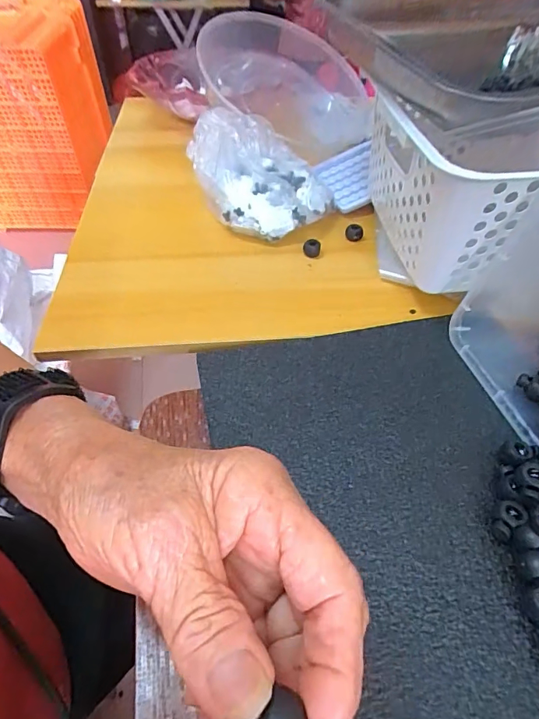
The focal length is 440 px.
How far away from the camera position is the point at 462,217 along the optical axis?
307mm

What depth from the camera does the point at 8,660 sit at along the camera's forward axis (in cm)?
25.7

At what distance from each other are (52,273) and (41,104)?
54.1 cm

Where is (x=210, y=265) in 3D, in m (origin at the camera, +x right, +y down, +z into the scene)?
(-0.055, -0.088, 0.414)

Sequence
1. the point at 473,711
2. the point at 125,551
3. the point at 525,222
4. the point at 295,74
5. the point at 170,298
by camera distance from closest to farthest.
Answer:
the point at 125,551 < the point at 473,711 < the point at 525,222 < the point at 170,298 < the point at 295,74

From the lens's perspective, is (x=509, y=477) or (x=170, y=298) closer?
(x=509, y=477)

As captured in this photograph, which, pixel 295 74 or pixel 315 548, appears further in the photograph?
pixel 295 74

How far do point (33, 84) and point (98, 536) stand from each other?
4.246 feet

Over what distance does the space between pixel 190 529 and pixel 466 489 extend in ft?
0.636

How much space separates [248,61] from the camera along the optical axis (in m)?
0.676

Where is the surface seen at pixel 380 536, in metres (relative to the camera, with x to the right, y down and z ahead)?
(0.061, 0.096, 0.241)

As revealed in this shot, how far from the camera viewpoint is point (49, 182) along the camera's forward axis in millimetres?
1280

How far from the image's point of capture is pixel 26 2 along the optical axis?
1.116m

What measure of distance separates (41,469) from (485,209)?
30.3cm

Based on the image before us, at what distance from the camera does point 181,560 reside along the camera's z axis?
128mm

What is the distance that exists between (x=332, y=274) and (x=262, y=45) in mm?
442

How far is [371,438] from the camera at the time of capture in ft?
0.930

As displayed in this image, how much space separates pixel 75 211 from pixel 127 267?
1.120m

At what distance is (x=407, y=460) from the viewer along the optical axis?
0.275 metres

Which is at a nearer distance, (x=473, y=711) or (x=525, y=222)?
(x=473, y=711)

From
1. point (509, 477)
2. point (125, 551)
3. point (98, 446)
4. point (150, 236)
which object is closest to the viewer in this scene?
point (125, 551)

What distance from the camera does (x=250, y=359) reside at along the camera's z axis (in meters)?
0.328

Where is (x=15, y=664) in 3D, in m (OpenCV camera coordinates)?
(-0.149, 0.179, 0.259)
